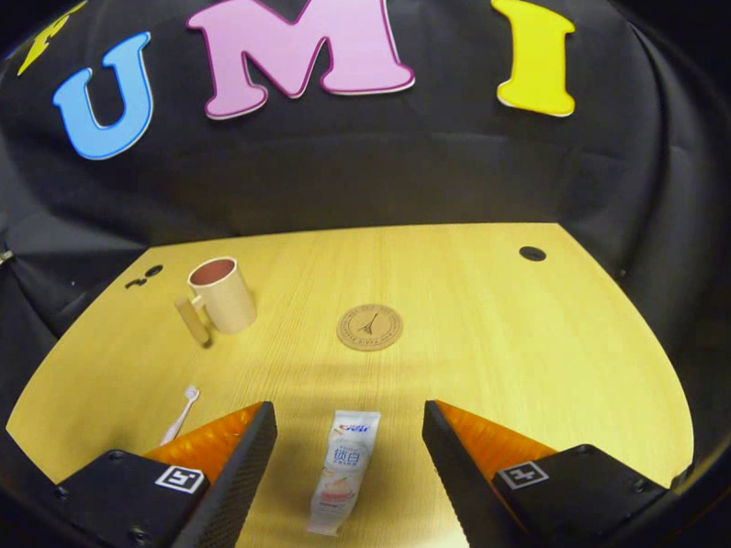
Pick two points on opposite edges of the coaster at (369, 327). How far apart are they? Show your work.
Physical span ≈ 8.7 cm
Edges: (337, 327), (401, 327)
Span in the image = 401 - 337 = 64 px
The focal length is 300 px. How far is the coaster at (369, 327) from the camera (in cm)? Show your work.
Distance = focal length * physical span / span in the image = 300 * 8.7 / 64 = 40.8 cm
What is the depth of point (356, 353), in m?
0.36
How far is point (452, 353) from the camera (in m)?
0.33
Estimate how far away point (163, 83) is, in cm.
34.5
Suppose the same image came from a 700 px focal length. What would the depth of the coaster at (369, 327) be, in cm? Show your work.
Distance = focal length * physical span / span in the image = 700 * 8.7 / 64 = 95.2 cm
